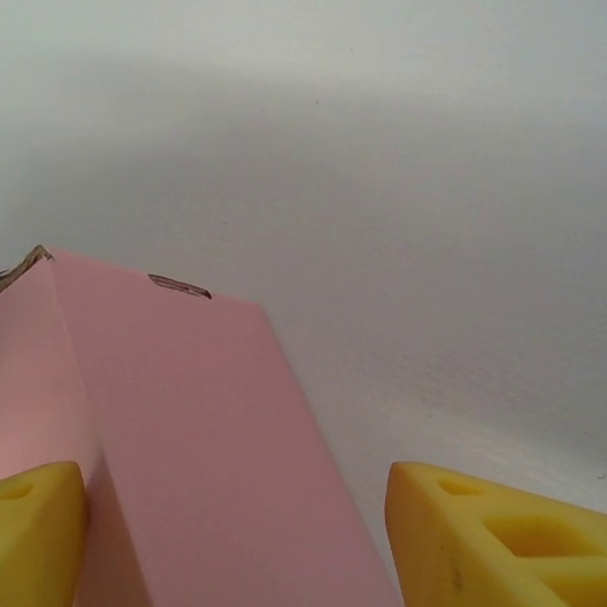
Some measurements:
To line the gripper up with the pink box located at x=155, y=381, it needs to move 1.7cm to the left.
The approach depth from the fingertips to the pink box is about 2.5cm.
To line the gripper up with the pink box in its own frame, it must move 0.5cm up.
